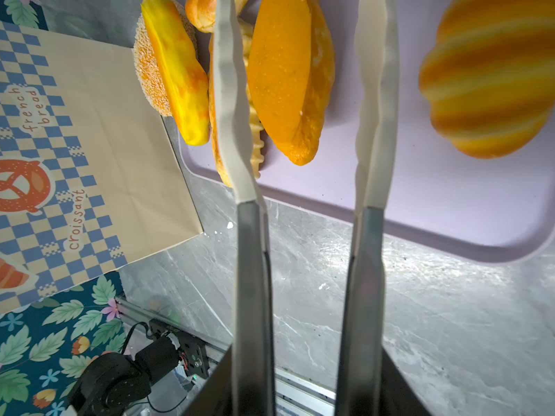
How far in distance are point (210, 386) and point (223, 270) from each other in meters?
0.30

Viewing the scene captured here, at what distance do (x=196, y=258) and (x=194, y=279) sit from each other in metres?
0.04

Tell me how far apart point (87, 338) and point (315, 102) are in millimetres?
821

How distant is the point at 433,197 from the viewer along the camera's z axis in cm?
16.2

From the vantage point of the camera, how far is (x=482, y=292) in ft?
0.52

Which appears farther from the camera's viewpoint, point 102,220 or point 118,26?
point 118,26

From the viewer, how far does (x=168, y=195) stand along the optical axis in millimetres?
346

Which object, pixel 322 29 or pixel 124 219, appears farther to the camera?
pixel 124 219

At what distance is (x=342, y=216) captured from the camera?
0.21 metres

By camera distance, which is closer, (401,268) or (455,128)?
(455,128)

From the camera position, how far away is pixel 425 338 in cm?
19.4

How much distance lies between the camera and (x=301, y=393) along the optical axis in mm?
311

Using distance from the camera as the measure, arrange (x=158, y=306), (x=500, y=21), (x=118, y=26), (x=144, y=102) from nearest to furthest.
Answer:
(x=500, y=21) < (x=144, y=102) < (x=118, y=26) < (x=158, y=306)

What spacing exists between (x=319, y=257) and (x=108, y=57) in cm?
38.3

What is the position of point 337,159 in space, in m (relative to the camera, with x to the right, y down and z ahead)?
(0.055, -0.041, 0.204)

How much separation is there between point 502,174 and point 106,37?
1.892ft

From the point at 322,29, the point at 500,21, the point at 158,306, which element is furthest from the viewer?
the point at 158,306

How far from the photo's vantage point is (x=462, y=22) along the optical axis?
106 mm

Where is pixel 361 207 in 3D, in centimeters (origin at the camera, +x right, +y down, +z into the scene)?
(2.6, 0.0, 6.7)

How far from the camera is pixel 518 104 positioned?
0.10m

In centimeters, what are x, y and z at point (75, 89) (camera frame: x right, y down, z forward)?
(-24.1, -13.4, 30.9)

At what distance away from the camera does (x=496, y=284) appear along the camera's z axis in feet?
0.50

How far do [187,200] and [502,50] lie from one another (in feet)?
1.19
